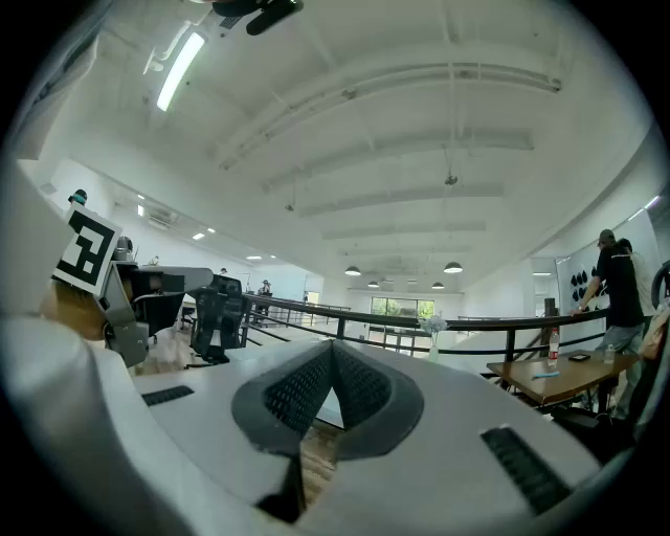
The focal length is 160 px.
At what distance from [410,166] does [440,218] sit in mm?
1820

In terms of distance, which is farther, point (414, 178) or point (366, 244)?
point (366, 244)

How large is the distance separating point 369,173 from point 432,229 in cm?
250.7

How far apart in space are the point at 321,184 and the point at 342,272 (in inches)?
154.19

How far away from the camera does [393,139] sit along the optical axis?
215.6 cm

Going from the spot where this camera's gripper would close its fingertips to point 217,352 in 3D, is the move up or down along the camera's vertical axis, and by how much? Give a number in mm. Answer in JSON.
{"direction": "down", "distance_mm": 752}

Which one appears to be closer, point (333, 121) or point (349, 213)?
point (333, 121)

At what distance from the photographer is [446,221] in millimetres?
3683

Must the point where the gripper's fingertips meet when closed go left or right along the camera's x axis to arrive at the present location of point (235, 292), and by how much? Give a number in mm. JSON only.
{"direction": "left", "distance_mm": 963}

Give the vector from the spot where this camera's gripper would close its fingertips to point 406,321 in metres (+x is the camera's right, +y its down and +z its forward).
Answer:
(0.562, 0.400, 1.016)

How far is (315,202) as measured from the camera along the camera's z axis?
13.196 ft

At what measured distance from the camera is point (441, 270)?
5.794 m

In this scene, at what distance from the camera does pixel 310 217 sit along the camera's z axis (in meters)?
4.571

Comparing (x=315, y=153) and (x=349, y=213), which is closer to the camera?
(x=315, y=153)

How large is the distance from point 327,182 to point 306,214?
127.3cm

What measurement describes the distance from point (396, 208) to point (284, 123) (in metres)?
3.058

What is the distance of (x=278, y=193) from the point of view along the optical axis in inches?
146.53

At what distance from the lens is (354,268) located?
16.887ft

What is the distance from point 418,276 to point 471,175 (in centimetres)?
461.3

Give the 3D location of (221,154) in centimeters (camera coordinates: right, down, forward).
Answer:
(-224.9, -216.4, 235.1)

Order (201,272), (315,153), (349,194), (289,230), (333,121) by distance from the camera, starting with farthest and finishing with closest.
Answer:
(289,230)
(349,194)
(315,153)
(333,121)
(201,272)

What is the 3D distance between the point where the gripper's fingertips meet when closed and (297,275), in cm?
616.6

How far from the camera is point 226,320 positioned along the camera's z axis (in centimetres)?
128.9

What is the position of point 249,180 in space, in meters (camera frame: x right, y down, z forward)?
(-2.087, -2.031, 3.333)

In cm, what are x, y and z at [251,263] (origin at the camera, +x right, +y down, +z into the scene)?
(-311.4, -0.9, 551.2)

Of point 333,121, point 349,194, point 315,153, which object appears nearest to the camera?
point 333,121

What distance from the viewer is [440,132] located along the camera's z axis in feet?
5.860
